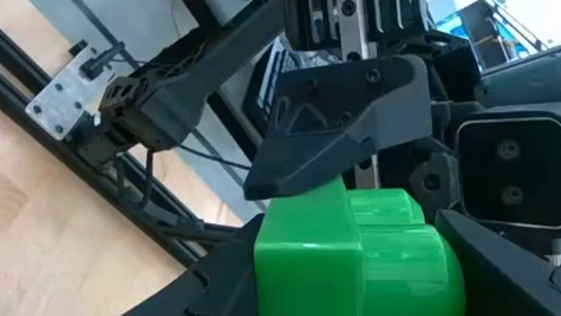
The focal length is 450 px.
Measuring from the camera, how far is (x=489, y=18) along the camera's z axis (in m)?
4.25

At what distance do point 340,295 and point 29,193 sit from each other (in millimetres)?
492

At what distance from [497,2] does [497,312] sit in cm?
482.8

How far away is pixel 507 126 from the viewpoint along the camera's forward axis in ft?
0.56

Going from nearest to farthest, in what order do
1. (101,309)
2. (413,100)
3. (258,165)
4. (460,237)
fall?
(460,237)
(258,165)
(413,100)
(101,309)

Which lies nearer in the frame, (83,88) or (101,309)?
(101,309)

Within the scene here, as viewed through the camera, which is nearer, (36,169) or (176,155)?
(36,169)

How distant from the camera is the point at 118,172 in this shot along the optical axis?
57.5 centimetres

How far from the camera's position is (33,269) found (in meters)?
0.45

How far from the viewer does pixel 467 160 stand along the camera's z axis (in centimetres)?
18.2

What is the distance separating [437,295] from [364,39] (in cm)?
12.0

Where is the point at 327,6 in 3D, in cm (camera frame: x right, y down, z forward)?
(2.0, -6.4, 18.8)

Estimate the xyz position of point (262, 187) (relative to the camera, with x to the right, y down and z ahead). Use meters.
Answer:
(-0.004, 0.007, 0.113)

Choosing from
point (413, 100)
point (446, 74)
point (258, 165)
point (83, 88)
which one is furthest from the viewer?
point (83, 88)

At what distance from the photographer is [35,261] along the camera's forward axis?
0.46 metres

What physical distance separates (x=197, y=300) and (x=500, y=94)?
211 mm

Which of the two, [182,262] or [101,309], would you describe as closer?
[101,309]

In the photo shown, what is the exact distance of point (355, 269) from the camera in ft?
0.25

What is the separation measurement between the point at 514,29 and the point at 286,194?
476.5 centimetres

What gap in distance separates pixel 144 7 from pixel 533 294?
9.277 ft

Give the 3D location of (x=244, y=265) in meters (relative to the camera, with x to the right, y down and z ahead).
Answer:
(-0.006, 0.018, 0.078)

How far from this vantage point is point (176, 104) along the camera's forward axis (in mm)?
511

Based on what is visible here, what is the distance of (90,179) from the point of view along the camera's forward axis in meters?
0.56
